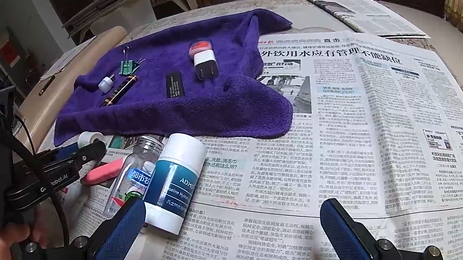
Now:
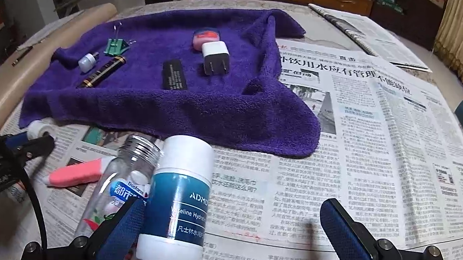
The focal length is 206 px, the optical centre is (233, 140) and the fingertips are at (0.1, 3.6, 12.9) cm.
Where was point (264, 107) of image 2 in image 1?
[234, 100]
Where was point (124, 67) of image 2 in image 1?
[136, 84]
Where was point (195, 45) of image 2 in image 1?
[191, 56]
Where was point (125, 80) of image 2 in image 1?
[137, 94]
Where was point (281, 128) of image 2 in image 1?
[256, 114]
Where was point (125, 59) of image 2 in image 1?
[137, 77]
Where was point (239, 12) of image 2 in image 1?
[227, 18]
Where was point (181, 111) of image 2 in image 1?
[176, 113]
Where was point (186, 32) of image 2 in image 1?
[184, 45]
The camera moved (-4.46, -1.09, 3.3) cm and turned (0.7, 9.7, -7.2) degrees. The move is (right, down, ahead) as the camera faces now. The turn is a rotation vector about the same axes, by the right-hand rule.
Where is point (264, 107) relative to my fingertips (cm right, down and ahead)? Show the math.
Same point in image 1: (234, 100)
Lens distortion: small
Corrected for the turn = (234, 100) rotated by (-0.7, -9.7, 7.2) degrees = (204, 100)
Disparity in x = 204 - 264 = -60 px
Pixels from centre = 204 - 233 = -29 px
Depth = (focal length · move right - pixels from centre · move ahead) / disparity = (206 · (-4.46) - (-29) · 3.3) / (-60) = (-918.76 - (-95.7)) / (-60) = -823.06 / (-60) = 13.7 cm
Right of the camera = (x - centre x) · depth / focal length = (264 - 233) · 13.7 / 206 = 2.1 cm
Down from the camera = (y - centre y) · depth / focal length = (107 - 140) · 13.7 / 206 = -2.2 cm
From the fingertips = (right, down, depth) - fingertips = (2.1, -2.2, 13.7) - (0.1, 3.6, 12.9) = (2.0, -5.8, 0.8) cm
Is that point where the fingertips would close? no
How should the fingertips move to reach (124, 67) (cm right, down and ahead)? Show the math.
Same point in image 1: (136, 84)
Lens distortion: too large to triangulate
Estimated depth ≈ 23.0 cm
Right of the camera ≈ -14.3 cm
Down from the camera ≈ -9.6 cm
From the fingertips = (right, down, depth) - fingertips = (-14.3, -9.6, 23.0) - (0.1, 3.6, 12.9) = (-14.4, -13.2, 10.1) cm
Is that point where the fingertips would close? no
